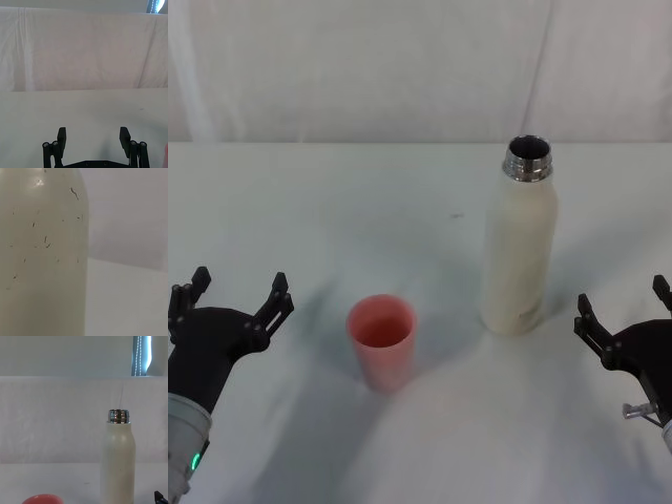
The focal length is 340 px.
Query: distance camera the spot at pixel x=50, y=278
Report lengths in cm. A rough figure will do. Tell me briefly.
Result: The distance from the camera to the spot at pixel x=50, y=278 is 19 centimetres.
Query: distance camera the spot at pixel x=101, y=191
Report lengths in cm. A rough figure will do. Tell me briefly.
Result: The distance from the camera to the spot at pixel x=101, y=191 is 60 centimetres.
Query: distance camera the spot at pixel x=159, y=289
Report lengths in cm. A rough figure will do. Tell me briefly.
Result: The distance from the camera to the spot at pixel x=159, y=289 is 48 centimetres.
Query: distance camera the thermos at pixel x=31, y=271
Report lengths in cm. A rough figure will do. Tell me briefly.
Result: The distance from the camera to the thermos at pixel x=31, y=271 is 19 centimetres.
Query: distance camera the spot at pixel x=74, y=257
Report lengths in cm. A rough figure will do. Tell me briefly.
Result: The distance from the camera to the spot at pixel x=74, y=257 is 20 centimetres.
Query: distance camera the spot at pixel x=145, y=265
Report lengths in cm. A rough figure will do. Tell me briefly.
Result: The distance from the camera to the spot at pixel x=145, y=265 is 59 centimetres.
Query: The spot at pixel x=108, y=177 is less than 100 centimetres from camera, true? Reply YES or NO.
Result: YES
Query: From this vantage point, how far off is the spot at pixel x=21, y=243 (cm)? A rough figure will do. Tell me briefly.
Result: The camera sees the spot at pixel x=21, y=243 at a depth of 19 centimetres.
